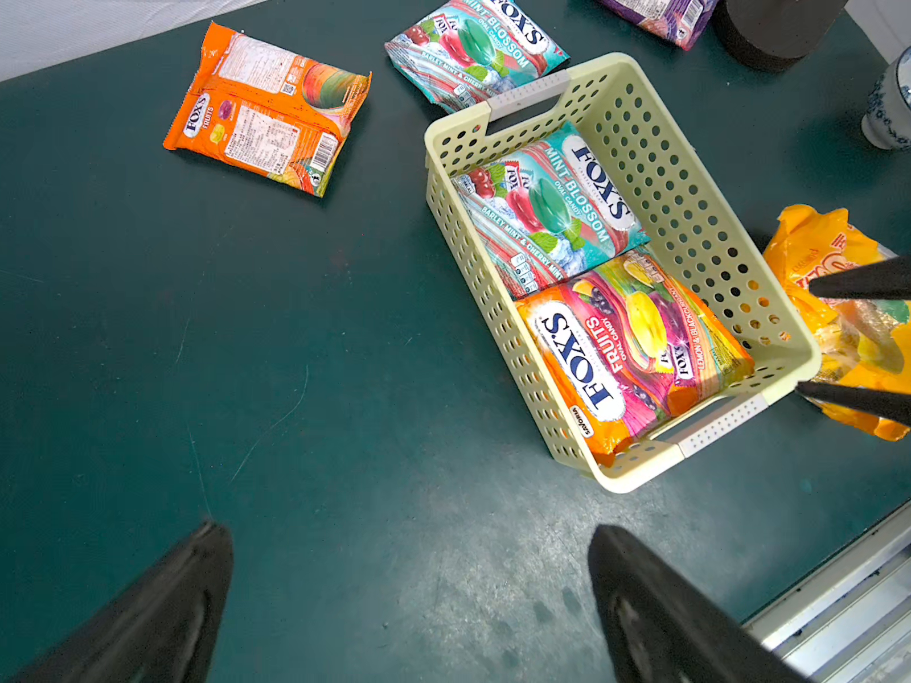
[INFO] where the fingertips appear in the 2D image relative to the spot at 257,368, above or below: below
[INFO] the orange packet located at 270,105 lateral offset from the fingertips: left 0.135 metres
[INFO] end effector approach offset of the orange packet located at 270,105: 0.362 metres
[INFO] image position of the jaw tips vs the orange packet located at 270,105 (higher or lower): lower
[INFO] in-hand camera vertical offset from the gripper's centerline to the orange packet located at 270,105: up 0.103 metres
